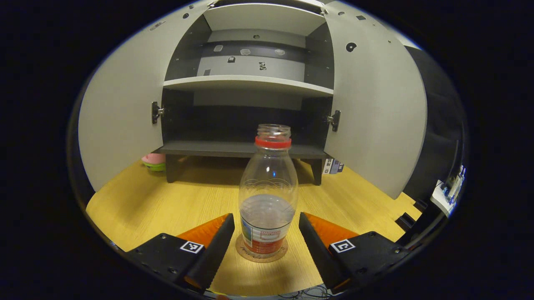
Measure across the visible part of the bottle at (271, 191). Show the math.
True size ≈ 5.2 cm
Opposite edges: (239, 191), (297, 191)
Size in the image = 297 − 239 = 58 px
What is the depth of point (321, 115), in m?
0.367
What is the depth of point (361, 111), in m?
0.211
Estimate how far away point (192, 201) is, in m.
0.273
